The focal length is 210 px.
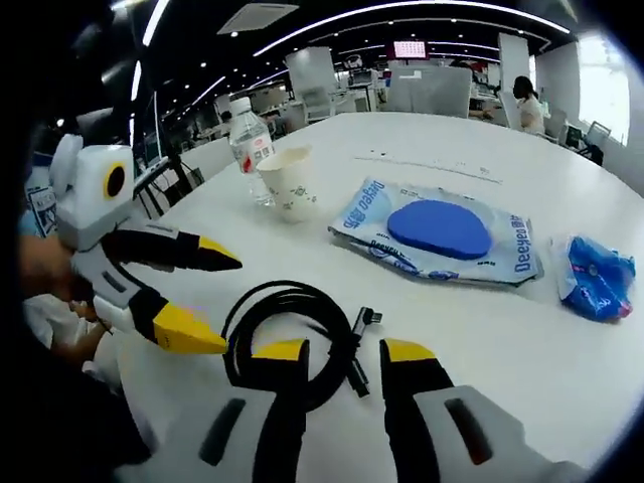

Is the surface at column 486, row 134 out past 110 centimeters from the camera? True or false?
false
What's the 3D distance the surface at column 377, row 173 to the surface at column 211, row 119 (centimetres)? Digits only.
571.9
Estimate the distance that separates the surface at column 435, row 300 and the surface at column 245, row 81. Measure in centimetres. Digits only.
628.0
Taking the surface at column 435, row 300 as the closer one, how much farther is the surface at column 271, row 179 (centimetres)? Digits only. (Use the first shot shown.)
7.8
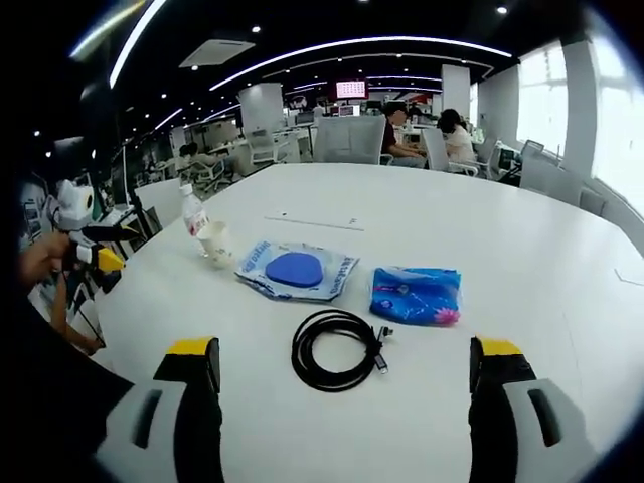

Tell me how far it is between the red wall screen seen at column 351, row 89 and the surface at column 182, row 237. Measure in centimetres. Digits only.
317.7
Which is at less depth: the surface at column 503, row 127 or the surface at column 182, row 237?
surface at column 182, row 237
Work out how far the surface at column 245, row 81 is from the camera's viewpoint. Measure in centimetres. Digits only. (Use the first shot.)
389.8
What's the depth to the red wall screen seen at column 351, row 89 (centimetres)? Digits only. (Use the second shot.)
258.2
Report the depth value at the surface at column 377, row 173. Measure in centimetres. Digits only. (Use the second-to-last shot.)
34.9
